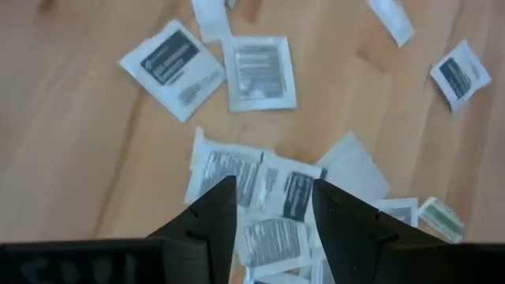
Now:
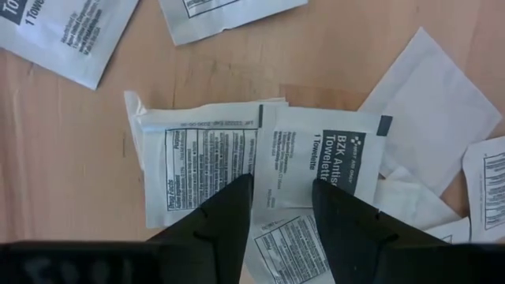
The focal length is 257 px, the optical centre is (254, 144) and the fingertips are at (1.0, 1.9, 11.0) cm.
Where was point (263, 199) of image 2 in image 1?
[255, 206]
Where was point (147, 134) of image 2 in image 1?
[200, 150]
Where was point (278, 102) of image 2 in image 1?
[272, 152]
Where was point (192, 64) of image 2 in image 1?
[234, 123]
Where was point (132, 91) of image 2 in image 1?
[200, 127]
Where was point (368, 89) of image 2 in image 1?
[320, 156]
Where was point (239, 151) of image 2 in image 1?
[246, 173]
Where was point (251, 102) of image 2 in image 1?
[258, 149]
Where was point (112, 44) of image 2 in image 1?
[198, 104]
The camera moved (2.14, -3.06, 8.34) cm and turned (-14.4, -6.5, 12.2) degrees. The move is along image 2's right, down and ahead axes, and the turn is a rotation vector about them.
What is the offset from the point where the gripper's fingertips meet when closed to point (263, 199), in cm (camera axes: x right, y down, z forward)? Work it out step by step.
Same point in image 1: (255, 206)
Lens distortion: small
Corrected for the turn = (255, 206) rotated by (14.4, 6.5, -12.2) degrees = (290, 136)
Disparity in y = 136 − 199 = -63 px
Pixels from centre = 136 − 144 = -8 px
Depth = (focal length × move down − pixels from centre × move ahead) / disparity = (257 × (-3.06) − (-8) × 8.34) / (-63) = (-786.42 − (-66.72)) / (-63) = -719.7 / (-63) = 11.4 cm
Right of the camera = (x − centre x) × depth / focal length = (263 − 254) × 11.4 / 257 = 0.4 cm
Down from the camera = (y − centre y) × depth / focal length = (199 − 144) × 11.4 / 257 = 2.4 cm
Offset = (right, down, depth) − fingertips = (0.4, 2.4, 11.4) − (1.0, 1.9, 11.0) = (-0.6, 0.5, 0.4) cm
Between the fingers? yes
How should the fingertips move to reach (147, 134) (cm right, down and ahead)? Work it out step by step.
Same point in image 1: (200, 150)
Lens distortion: small
Corrected for the turn = (200, 150) rotated by (14.4, 6.5, -12.2) degrees = (225, 94)
Disparity in x = 225 − 147 = 78 px
Pixels from centre = 225 − 254 = -29 px
Depth = (focal length × move right − pixels from centre × move ahead) / disparity = (257 × 2.14 − (-29) × 8.34) / 78 = (549.98 − (-241.86)) / 78 = 791.84 / 78 = 10.2 cm
Right of the camera = (x − centre x) × depth / focal length = (147 − 254) × 10.2 / 257 = -4.2 cm
Down from the camera = (y − centre y) × depth / focal length = (134 − 144) × 10.2 / 257 = -0.4 cm
Offset = (right, down, depth) − fingertips = (-4.2, -0.4, 10.2) − (1.0, 1.9, 11.0) = (-5.2, -2.3, -0.8) cm
Between the fingers? no
